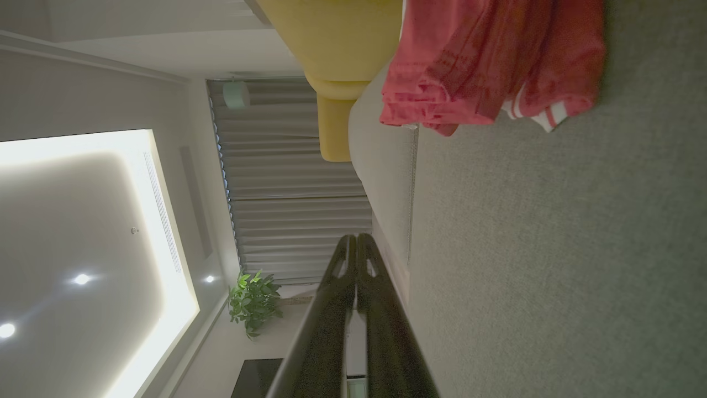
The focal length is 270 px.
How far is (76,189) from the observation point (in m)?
1.73

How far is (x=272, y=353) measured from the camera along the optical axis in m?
3.01

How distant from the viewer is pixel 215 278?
153.36 inches

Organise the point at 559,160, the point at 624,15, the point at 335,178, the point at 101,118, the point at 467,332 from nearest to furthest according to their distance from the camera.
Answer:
the point at 624,15
the point at 559,160
the point at 467,332
the point at 101,118
the point at 335,178

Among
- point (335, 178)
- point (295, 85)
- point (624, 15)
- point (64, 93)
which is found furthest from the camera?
point (335, 178)

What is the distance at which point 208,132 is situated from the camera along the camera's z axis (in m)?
3.42

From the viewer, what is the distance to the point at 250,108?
135.66 inches

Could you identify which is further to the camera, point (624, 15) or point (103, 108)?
point (103, 108)

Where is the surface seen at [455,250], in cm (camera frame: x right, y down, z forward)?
(9.5, 2.7, 25.4)

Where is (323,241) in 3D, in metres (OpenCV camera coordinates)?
(-0.453, 0.303, 4.121)

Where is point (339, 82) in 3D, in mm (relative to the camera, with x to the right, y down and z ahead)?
(-78, -774, 1514)

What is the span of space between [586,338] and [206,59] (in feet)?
9.48

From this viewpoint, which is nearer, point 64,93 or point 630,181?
point 630,181

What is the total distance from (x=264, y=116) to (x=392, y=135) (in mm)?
3315

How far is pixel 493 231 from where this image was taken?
195 mm

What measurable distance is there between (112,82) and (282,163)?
1.89 meters

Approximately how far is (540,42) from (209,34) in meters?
2.00

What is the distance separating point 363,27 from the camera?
0.57 m

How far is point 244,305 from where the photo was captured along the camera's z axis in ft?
10.88

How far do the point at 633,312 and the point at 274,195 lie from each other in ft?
12.98

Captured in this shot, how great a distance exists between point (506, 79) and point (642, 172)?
0.213ft

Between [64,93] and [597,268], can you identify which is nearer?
[597,268]

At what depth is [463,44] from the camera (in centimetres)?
11.9
